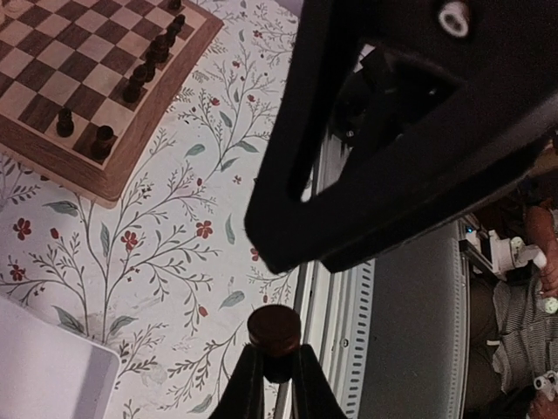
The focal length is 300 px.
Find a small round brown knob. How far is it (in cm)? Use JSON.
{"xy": [274, 325], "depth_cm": 8.1}
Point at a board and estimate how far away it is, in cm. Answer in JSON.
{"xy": [71, 52], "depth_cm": 21.2}
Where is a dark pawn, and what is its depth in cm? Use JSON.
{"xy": [64, 126], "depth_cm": 19.4}
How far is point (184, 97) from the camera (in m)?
0.308
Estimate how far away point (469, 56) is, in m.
0.042
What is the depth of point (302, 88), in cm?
6.0
